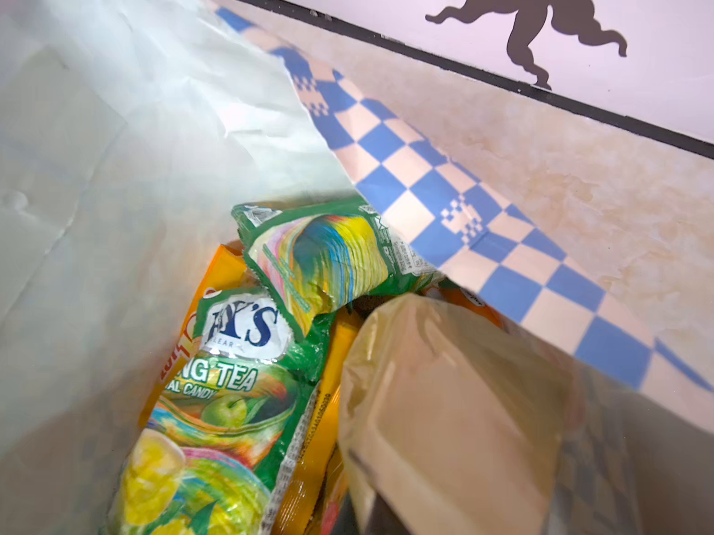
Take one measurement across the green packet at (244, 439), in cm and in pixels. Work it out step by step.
Real size ≈ 7.6 cm
Opposite edges: (155, 407), (297, 459)
Size in the image = √((297 − 155)² + (459 − 407)²) = 151 px
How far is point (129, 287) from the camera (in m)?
0.18
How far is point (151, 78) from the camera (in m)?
0.14
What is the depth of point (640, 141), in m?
0.38
